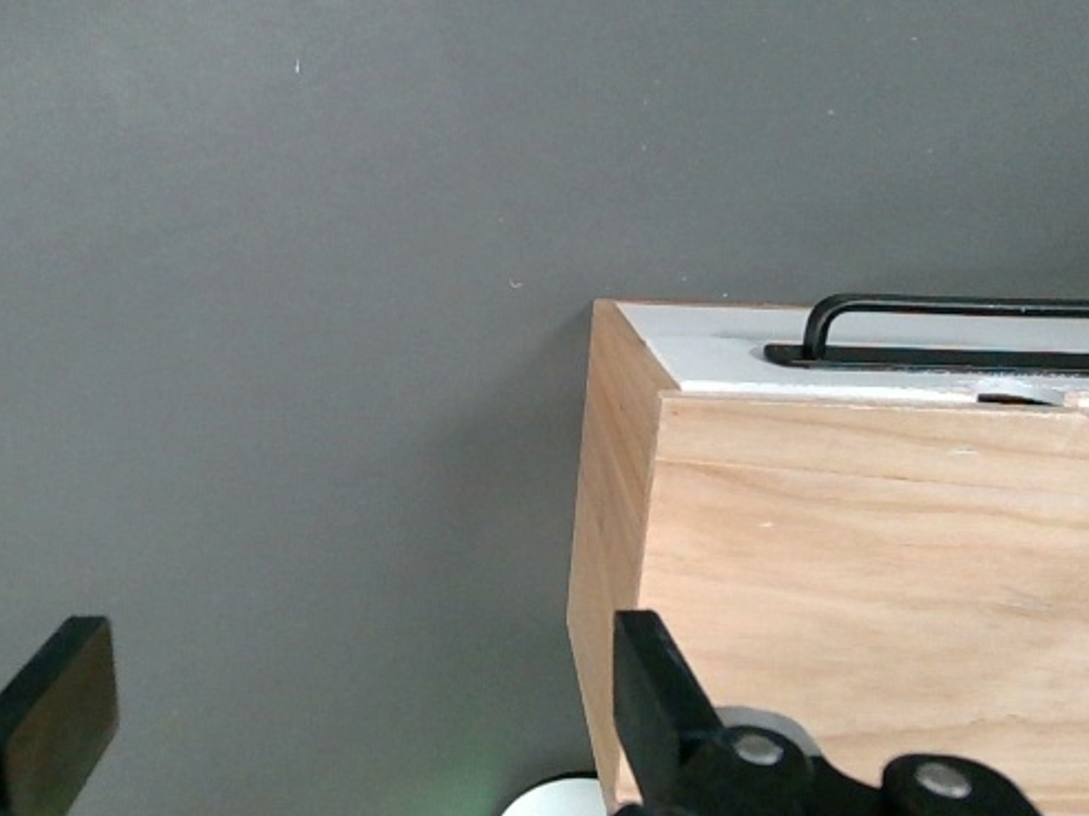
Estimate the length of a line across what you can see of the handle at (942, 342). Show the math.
Actual size ~ 3.8 cm
Edges: (942, 370), (944, 297)
Size in the image = sqrt((944 - 942)**2 + (370 - 297)**2) = 73 px
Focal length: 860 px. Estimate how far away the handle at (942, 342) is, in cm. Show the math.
Distance = focal length * actual size / size in the image = 860 * 3.8 / 73 = 44.8 cm
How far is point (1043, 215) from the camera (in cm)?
56.6
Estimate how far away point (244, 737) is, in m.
0.706
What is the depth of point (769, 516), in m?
0.405
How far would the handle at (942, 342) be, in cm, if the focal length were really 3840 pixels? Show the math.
Distance = focal length * actual size / size in the image = 3840 * 3.8 / 73 = 199.9 cm
